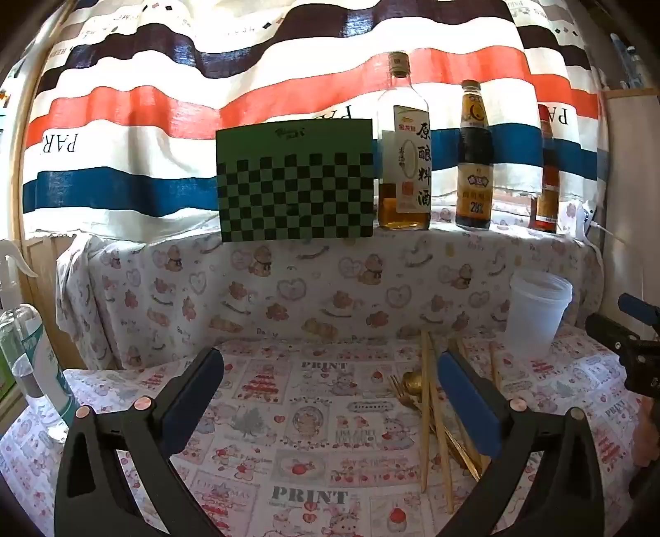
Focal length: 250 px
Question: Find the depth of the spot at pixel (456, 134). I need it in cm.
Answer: 31.0 cm

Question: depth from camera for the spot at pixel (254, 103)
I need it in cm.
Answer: 28.8 cm

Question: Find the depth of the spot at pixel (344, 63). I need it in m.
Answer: 0.289 m

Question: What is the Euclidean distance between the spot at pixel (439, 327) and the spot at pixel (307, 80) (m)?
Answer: 0.410 m

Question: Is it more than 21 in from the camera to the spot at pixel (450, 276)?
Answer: no

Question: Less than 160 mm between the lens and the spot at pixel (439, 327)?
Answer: no

